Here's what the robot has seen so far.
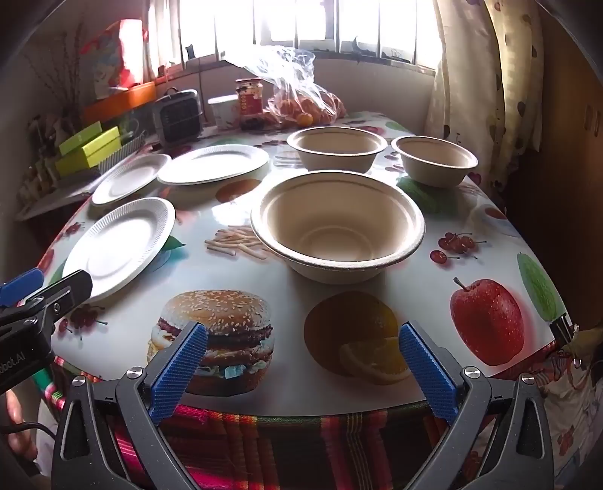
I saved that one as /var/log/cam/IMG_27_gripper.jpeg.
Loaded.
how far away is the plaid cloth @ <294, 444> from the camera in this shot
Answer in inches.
The plaid cloth @ <294, 444> sits about 4.0 in away.

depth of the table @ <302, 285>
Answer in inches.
About 7.0 in from the camera.

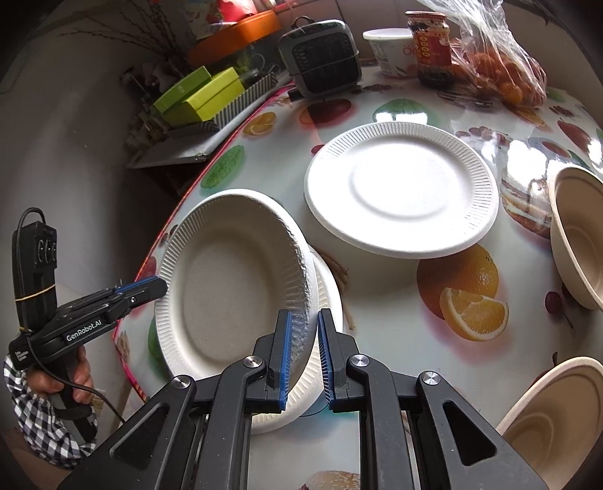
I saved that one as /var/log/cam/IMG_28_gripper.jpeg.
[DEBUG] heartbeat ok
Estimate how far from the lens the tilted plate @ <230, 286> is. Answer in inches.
Around 6.8 in.

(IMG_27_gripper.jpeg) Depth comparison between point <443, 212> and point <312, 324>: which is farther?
Point <443, 212> is further away.

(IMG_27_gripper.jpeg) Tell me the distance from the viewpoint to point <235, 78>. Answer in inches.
Depth: 24.1 in.

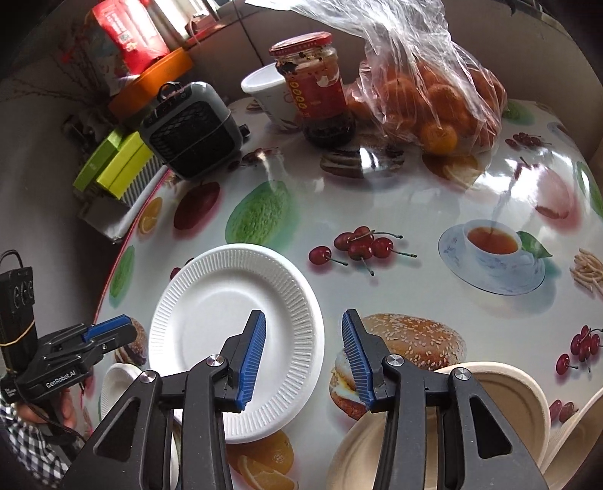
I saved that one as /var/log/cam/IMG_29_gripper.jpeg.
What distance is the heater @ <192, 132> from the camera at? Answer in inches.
About 9.7 in from the camera.

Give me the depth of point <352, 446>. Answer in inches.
Approximately 3.4 in.

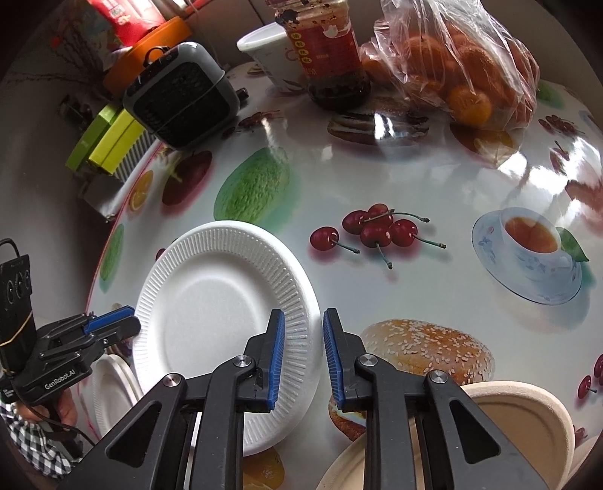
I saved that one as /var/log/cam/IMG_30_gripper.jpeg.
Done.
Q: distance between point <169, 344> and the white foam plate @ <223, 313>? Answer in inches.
That's roughly 2.5 in.

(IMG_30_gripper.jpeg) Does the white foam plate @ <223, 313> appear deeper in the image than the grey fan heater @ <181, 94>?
No

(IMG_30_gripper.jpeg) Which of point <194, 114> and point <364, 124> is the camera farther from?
The more distant is point <194, 114>.

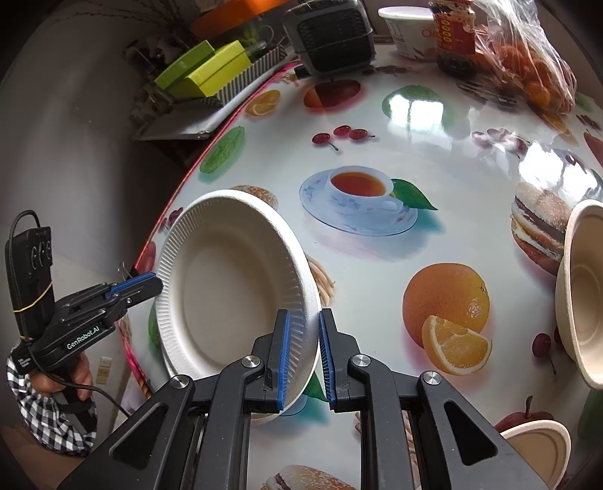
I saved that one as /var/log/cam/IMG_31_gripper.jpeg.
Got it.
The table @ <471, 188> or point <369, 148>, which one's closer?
The table @ <471, 188>, by the look of it.

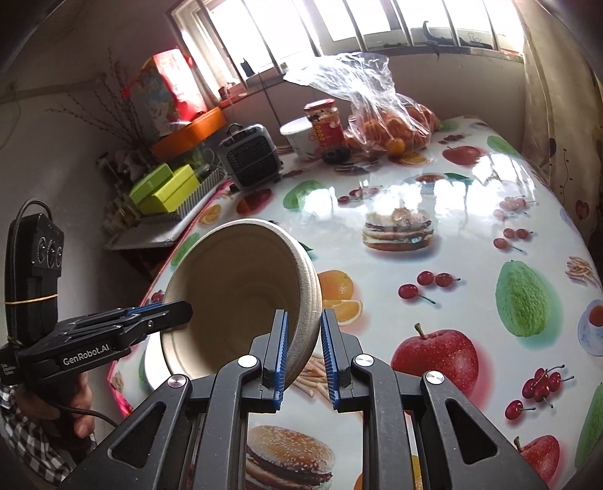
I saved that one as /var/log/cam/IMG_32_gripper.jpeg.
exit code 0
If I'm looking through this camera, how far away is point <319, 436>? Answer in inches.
Estimated at 6.1 in.

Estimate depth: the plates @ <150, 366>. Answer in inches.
9.3 in, roughly.

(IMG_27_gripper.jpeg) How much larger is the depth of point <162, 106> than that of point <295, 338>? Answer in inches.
My estimate is 9.0 in.

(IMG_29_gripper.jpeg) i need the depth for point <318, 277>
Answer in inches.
It's about 7.4 in away.

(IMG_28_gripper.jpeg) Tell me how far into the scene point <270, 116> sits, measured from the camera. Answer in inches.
Somewhere near 13.9 in.

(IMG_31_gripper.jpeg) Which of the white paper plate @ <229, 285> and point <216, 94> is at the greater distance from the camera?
Point <216, 94> is farther.

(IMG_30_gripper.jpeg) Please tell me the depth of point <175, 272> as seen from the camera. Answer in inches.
Approximately 7.0 in.

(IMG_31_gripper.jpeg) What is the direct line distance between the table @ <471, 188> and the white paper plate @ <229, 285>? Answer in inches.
Just about 8.3 in.

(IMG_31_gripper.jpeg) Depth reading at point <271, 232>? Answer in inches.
Roughly 5.4 in.

